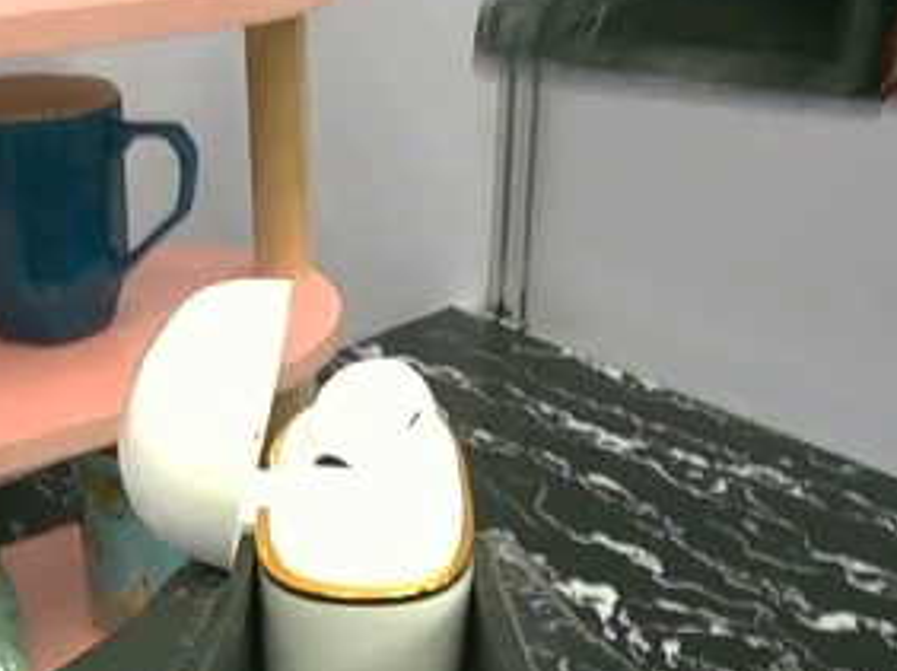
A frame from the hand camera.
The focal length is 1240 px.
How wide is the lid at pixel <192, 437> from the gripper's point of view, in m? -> About 0.013 meters.
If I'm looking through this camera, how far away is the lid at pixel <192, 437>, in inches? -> About 4.7 inches.
